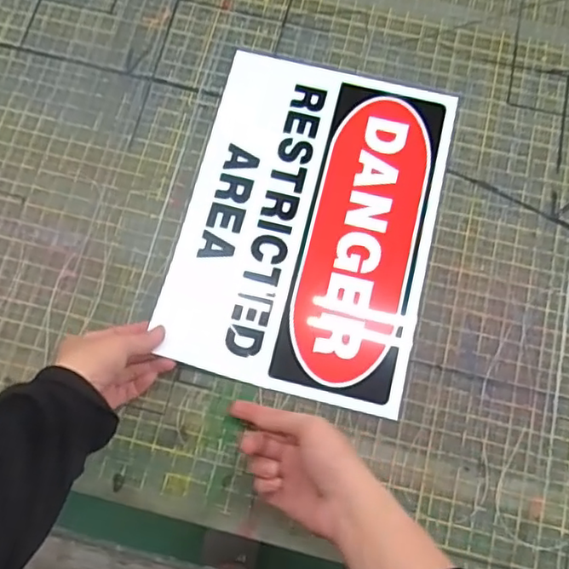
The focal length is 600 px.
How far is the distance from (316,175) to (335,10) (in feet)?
0.69

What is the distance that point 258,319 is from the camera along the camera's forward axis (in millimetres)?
597

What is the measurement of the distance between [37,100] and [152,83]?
0.418ft

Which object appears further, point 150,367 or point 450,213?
point 450,213

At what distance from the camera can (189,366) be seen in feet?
1.91

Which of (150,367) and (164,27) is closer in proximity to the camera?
(150,367)

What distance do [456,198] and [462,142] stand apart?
0.07m

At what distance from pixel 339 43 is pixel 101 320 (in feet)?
1.32

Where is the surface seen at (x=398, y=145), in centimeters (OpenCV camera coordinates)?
(12.2, -15.0, 64.9)

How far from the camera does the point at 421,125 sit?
0.65 metres

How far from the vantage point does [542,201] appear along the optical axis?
630 millimetres

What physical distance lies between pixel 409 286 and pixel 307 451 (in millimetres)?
214

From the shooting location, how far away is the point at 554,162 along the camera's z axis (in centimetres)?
64.4

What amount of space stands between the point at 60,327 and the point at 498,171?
478 mm

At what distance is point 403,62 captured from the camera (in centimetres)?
67.7

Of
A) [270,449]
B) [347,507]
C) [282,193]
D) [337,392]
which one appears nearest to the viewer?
[347,507]

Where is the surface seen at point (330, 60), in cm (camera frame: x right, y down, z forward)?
(5.1, -25.2, 67.8)

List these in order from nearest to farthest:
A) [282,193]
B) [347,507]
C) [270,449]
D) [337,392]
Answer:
[347,507] → [270,449] → [337,392] → [282,193]

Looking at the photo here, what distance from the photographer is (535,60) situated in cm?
67.9

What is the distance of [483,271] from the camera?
61.1 cm

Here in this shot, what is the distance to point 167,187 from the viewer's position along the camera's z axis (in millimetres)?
635

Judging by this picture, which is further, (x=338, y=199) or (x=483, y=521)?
(x=338, y=199)

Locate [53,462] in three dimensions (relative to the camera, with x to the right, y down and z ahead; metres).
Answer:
(-0.162, 0.124, 0.422)
